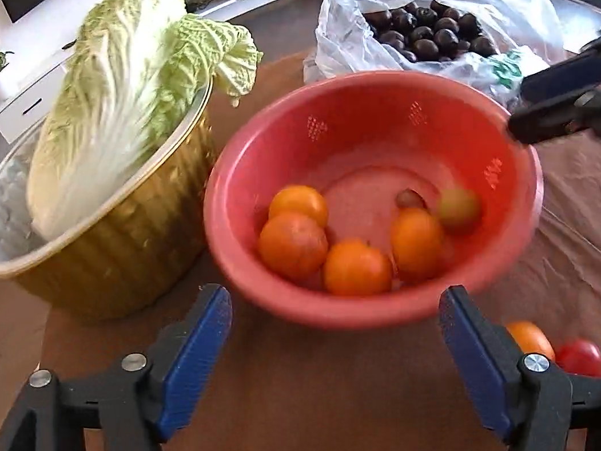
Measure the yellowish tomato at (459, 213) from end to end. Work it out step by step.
Physical size ≈ 2.7 cm
Edge pixels: (453, 187), (463, 231)
Apparent size = √((463 − 453)² + (231 − 187)²) = 45 px
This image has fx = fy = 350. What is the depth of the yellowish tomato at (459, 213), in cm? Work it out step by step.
Depth = focal length × physical size / apparent size = 350 × 2.7 / 45 = 21.0 cm
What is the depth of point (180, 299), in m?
0.22
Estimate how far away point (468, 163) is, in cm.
22.6
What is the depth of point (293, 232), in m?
0.18
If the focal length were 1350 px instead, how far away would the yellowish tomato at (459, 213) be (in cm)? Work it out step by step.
Depth = focal length × physical size / apparent size = 1350 × 2.7 / 45 = 81.0 cm
